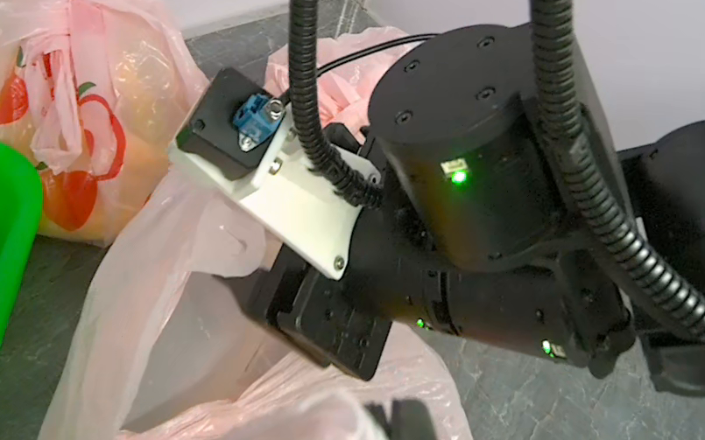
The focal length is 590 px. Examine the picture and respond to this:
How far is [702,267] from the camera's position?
163 millimetres

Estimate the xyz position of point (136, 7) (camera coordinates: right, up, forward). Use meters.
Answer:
(-0.188, 0.175, 0.496)

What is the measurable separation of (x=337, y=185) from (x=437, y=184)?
0.047 metres

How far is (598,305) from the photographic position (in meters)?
0.179

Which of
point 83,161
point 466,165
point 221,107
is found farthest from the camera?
point 83,161

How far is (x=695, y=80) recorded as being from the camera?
2.079 feet

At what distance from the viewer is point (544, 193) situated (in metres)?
0.159

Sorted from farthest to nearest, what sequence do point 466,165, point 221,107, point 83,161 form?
point 83,161 → point 221,107 → point 466,165

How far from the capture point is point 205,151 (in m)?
0.191

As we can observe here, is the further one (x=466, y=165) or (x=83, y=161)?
(x=83, y=161)

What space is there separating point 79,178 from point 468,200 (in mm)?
398

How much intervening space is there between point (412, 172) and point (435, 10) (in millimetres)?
748

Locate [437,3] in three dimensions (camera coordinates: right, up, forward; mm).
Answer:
(128, 304, 836)

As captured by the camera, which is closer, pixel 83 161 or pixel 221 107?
pixel 221 107

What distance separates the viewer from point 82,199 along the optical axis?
47.9cm

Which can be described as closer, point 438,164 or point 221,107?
point 438,164

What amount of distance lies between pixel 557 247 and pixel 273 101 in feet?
0.327

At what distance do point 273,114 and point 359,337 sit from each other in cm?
10.0

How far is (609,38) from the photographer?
0.675 m

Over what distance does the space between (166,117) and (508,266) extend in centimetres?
41.5

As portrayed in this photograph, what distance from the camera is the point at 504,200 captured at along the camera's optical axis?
16.0 cm

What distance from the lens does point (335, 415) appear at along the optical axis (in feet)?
0.290

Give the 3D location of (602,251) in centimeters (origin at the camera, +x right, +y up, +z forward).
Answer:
(6.3, -0.6, 15.0)
